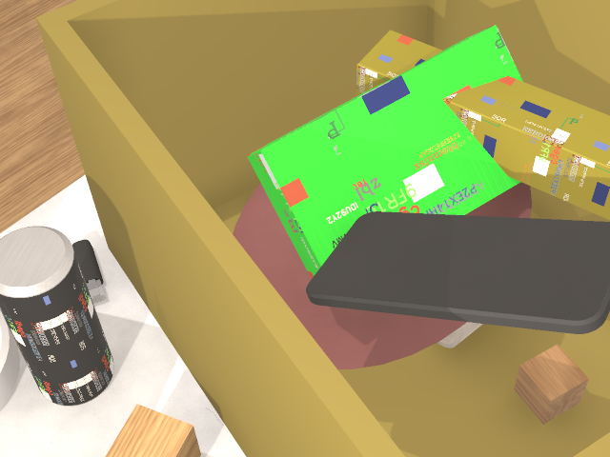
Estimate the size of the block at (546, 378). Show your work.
Real span ≈ 4.2 cm
Edges: (530, 359), (571, 407)
Apparent span = √((571 - 530)² + (407 - 359)²) = 63 px
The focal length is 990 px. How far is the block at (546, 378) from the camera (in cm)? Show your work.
Depth = focal length · real span / apparent span = 990 · 4.2 / 63 = 66.0 cm
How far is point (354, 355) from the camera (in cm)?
60.7
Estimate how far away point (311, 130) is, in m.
0.565
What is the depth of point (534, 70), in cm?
67.3
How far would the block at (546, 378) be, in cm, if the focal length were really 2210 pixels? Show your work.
Depth = focal length · real span / apparent span = 2210 · 4.2 / 63 = 147.3 cm
